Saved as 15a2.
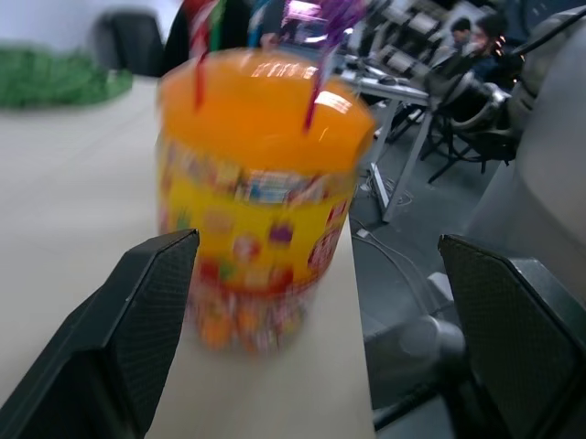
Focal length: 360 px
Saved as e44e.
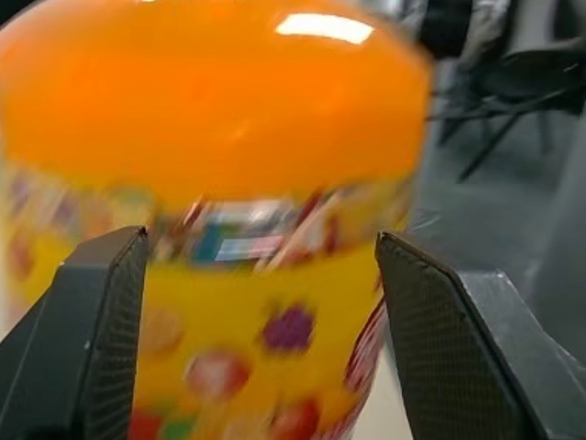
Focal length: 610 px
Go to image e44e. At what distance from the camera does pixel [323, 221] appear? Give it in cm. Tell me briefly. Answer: Close to 12.7 centimetres.
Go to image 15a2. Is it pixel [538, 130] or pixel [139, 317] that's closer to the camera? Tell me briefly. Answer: Closer: pixel [139, 317]
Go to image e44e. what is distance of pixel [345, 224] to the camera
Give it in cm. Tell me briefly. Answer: Close to 13.1 centimetres.
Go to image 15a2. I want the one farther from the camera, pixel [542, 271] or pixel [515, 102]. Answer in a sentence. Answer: Pixel [515, 102] is more distant.
